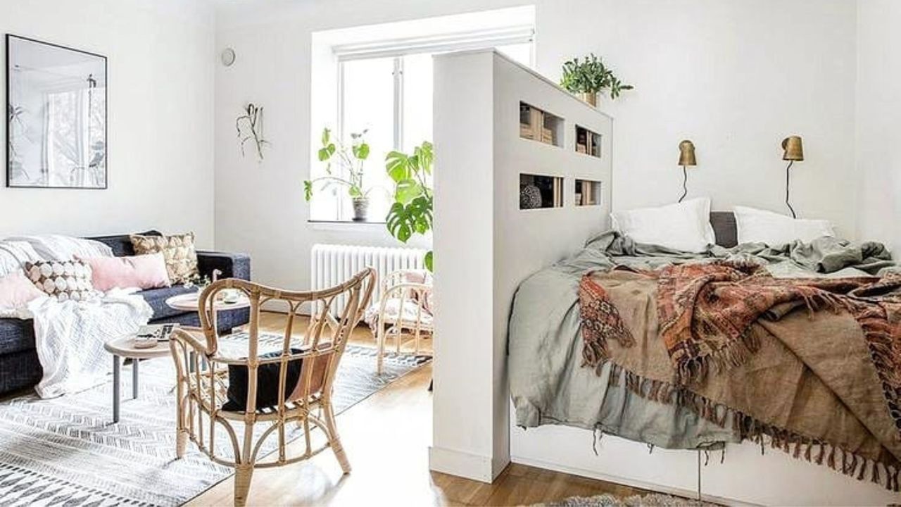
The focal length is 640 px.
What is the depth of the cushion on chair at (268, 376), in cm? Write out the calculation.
Endpoints: (227, 388), (325, 370)
Actual span: about 35.7 cm
Apparent span = sqrt((325 - 227)^2 + (388 - 370)^2) = 100 px
Distance = focal length * actual span / apparent span = 640 * 35.7 / 100 = 228.5 cm
